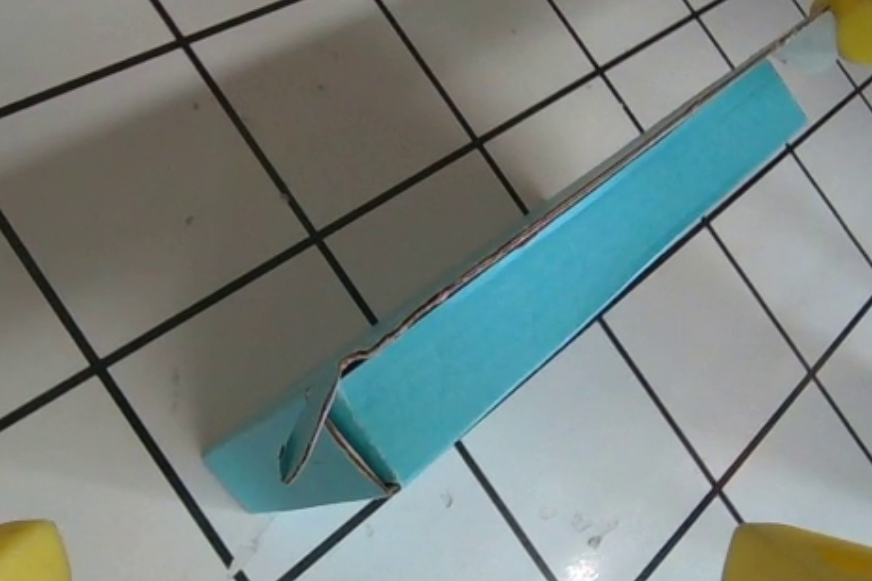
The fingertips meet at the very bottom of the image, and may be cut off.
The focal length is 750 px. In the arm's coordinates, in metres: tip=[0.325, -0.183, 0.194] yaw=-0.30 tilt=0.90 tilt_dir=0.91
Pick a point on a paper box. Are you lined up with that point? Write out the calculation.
Paper box: at (376, 414)
Where the gripper would land, going straight down: (174, 563)
Offset right in the picture ≈ 0.020 m
Offset up in the picture ≈ 0.029 m
Picture right, in the arm's axes = (cos(yaw), sin(yaw)) = (cos(-0.30), sin(-0.30)) = (0.955, -0.296)
Picture up, in the arm's axes = (-sin(yaw), cos(yaw)) = (0.296, 0.955)
Move = offset right × picture right + offset up × picture up = 0.020 × (0.955, -0.296) + 0.029 × (0.296, 0.955) = (0.028, 0.022) m
Target = tip + move = (0.325, -0.183) + (0.028, 0.022) = (0.353, -0.161) m
Length of the move = √(0.028² + 0.022²) = 0.036 m
Lined up (within 0.02 m)? 0.036 ≥ 0.02, so no
